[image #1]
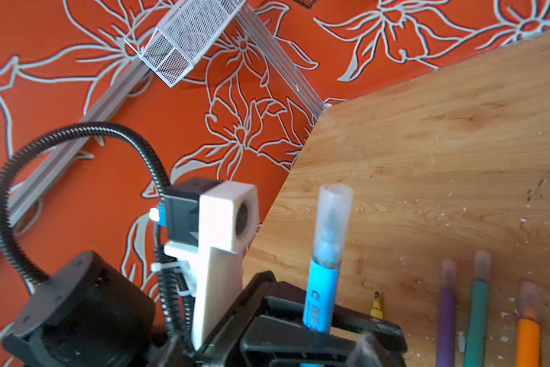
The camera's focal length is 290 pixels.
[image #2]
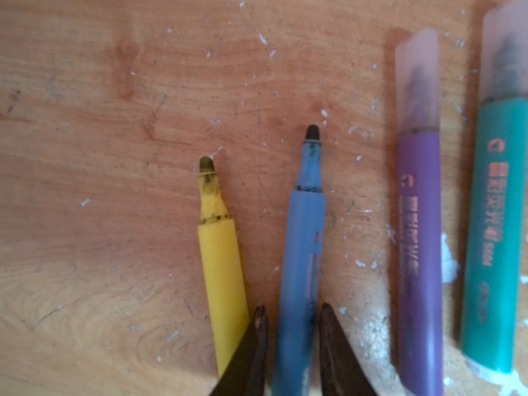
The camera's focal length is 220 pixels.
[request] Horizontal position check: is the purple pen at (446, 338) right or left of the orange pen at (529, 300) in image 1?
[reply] Left
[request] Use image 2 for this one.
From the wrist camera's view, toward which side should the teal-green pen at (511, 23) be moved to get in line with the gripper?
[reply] Left
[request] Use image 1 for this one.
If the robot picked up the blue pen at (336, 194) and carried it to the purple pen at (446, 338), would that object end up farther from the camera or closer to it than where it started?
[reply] Farther
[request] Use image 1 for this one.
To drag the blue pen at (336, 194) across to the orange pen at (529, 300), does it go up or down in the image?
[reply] Down
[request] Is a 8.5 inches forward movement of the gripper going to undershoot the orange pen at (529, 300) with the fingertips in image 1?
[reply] Nope
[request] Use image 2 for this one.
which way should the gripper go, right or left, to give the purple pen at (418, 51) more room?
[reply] Left
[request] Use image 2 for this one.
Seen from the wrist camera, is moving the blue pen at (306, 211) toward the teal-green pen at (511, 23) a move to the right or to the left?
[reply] Right
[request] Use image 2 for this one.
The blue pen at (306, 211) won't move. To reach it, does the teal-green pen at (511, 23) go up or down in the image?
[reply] Down
